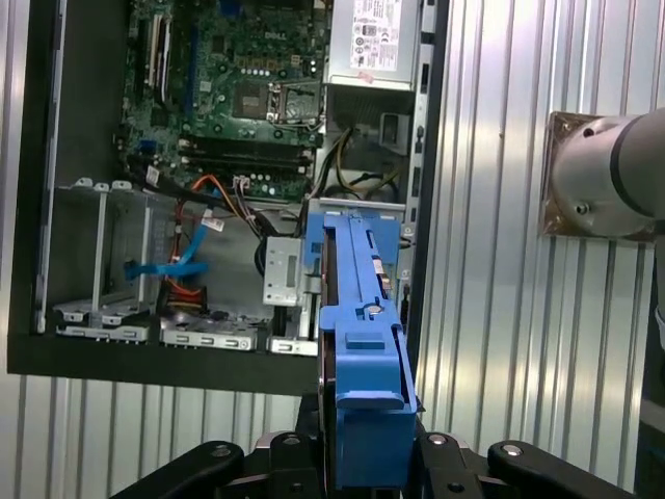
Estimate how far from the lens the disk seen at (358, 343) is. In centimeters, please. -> 11.2 centimeters
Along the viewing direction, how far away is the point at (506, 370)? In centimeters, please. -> 54.2 centimeters
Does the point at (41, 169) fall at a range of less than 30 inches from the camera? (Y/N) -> Y
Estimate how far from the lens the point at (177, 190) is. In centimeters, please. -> 44.2 centimeters
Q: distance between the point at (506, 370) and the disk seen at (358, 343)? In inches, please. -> 19.8 inches
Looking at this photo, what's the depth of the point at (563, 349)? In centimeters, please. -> 54.3 centimeters
